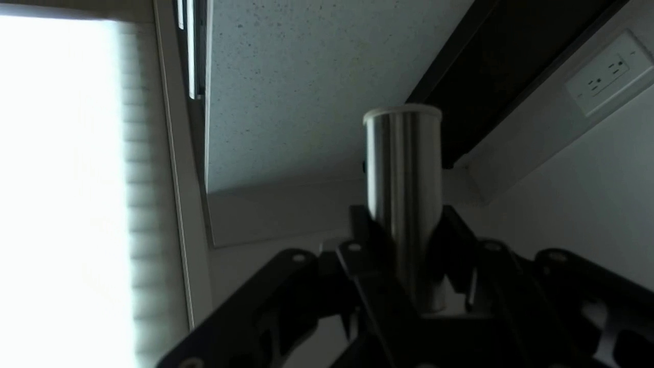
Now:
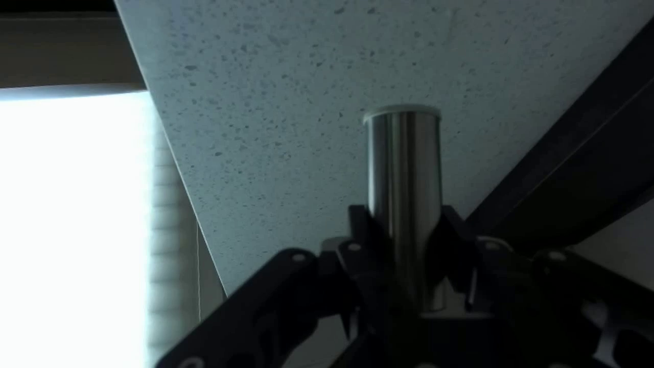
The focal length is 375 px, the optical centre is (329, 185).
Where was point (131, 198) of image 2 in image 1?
[103, 113]
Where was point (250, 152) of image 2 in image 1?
[260, 28]
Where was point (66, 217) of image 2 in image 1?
[41, 124]
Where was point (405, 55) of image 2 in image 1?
out of view
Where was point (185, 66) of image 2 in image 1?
out of view
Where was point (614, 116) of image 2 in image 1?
[479, 30]
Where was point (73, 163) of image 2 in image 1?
[42, 78]
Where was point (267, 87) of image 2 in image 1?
out of view
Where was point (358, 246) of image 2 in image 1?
on the gripper
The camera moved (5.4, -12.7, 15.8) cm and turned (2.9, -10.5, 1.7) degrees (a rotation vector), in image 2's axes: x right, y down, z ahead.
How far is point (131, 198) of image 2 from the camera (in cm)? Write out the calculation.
Same point in image 1: (103, 113)
Lens distortion: small
Without the rotation = (103, 113) rotated by (-2.9, 10.5, -1.7) degrees = (188, 143)
Parallax in x = 188 − 131 = 57 px
Pixels from centre = 188 − 329 = -141 px
Depth = (focal length × move right − pixels from centre × move ahead) ÷ parallax = (375 × 5.4 − (-141) × 15.8) ÷ 57 = (2025 − (-2227.8)) ÷ 57 = 4252.8 ÷ 57 = 74.6 cm
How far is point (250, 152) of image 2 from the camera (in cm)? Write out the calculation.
Same point in image 1: (260, 28)
Lens distortion: small
Without the rotation = (260, 28) rotated by (-2.9, 10.5, -1.7) degrees = (326, 53)
Parallax in y = 53 − 152 = -99 px
Pixels from centre = 53 − 185 = -132 px
Depth = (focal length × move down − pixels from centre × move ahead) ÷ parallax = (375 × (-12.7) − (-132) × 15.8) ÷ (-99) = (-4762.5 − (-2085.6)) ÷ (-99) = -2676.9 ÷ (-99) = 27.0 cm
